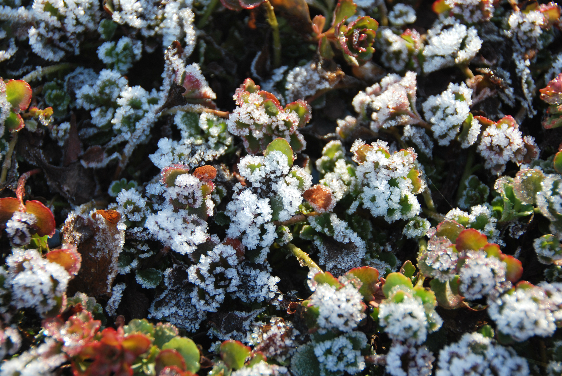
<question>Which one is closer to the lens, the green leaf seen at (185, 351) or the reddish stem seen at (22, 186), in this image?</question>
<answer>the green leaf</answer>
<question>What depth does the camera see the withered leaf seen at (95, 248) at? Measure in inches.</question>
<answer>6.3 inches</answer>
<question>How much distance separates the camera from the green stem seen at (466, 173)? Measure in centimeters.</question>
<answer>18.5 centimeters</answer>
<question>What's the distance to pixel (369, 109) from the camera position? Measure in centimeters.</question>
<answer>18.8 centimeters</answer>
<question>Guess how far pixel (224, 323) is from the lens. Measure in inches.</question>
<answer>6.3 inches</answer>
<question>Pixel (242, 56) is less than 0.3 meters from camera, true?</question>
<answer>yes</answer>
